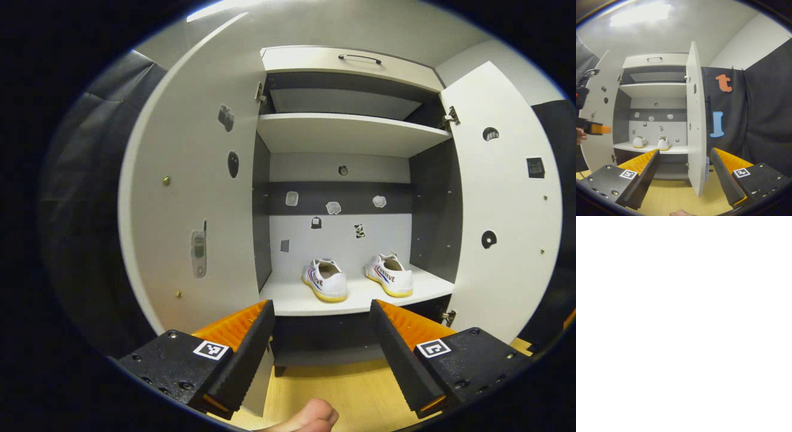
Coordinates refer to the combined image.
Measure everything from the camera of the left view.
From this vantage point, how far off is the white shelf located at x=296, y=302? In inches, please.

About 14 inches from the camera.

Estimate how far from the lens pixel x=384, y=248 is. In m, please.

0.55 metres, roughly.

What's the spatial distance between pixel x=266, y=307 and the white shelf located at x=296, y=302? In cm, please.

About 25 centimetres.

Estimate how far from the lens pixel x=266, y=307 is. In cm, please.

Estimated at 14 centimetres.

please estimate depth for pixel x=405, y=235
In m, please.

Maybe 0.54 metres.

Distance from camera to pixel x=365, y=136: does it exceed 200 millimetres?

Yes.

